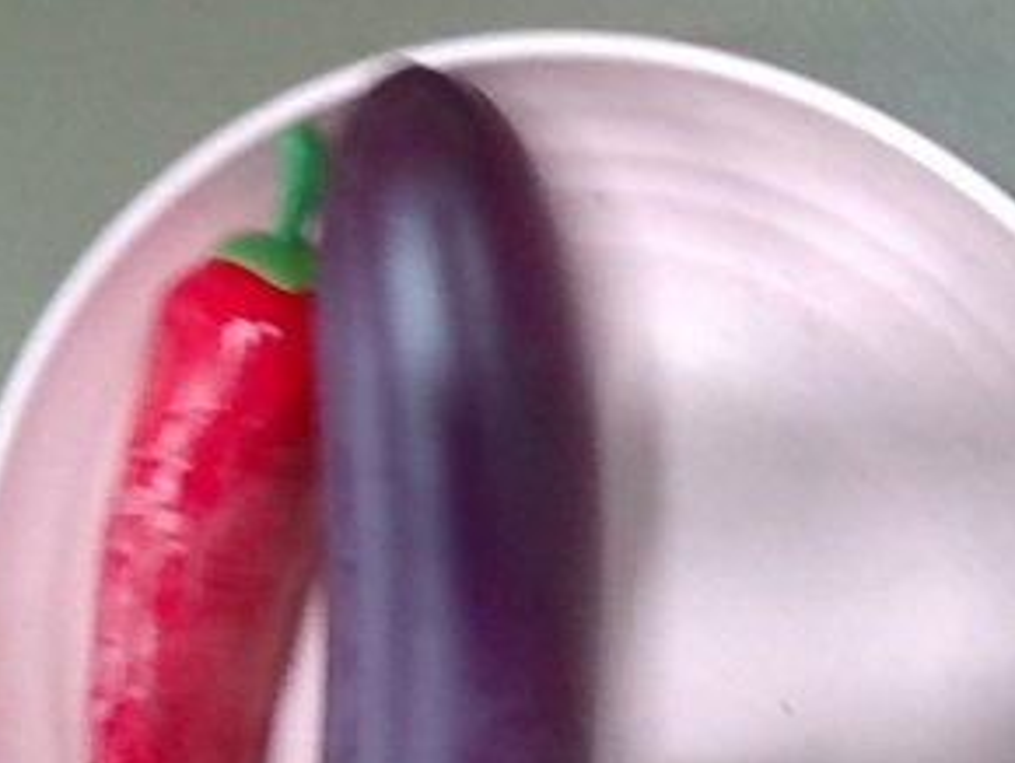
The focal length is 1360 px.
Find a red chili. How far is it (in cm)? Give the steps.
Location: (190, 652)
Opposite edges: (88, 689), (273, 702)
Size in the image = √((273 - 88)² + (702 - 689)²) = 185 px
Real size ≈ 2.8 cm
Depth = focal length · real size / size in the image = 1360 · 2.8 / 185 = 20.6 cm
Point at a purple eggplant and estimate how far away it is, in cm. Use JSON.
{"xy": [446, 719], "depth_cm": 17.7}
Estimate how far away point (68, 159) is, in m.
0.24
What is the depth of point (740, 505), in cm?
20.2
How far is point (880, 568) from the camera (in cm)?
19.6
